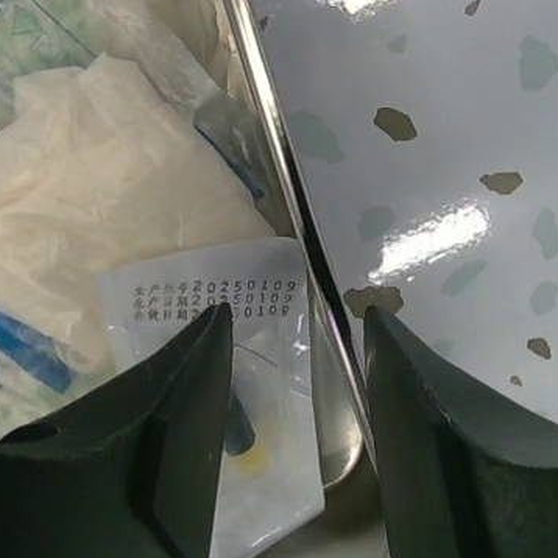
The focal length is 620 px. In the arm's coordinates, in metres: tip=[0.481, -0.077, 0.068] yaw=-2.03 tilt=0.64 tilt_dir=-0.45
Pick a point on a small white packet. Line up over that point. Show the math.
Small white packet: at (270, 493)
Spot straight below the gripper: (298, 295)
Error right in the image ≈ -0.009 m
Error up in the image ≈ -0.068 m
Image right, in the arm's axes = (cos(yaw), sin(yaw)) = (cos(-2.03), sin(-2.03)) = (-0.443, -0.896)
Image up, in the arm's axes = (-sin(yaw), cos(yaw)) = (0.896, -0.443)
Move = error right × image right + error up × image up = -0.009 × (-0.443, -0.896) + (-0.068) × (0.896, -0.443) = (-0.057, 0.038) m
New position = tip + move = (0.481, -0.077) + (-0.057, 0.038) = (0.424, -0.039) m
Length of the move = √((-0.057)² + 0.038²) = 0.069 m
Lined up before moving (within 0.02 m)? 0.069 ≥ 0.02, so no
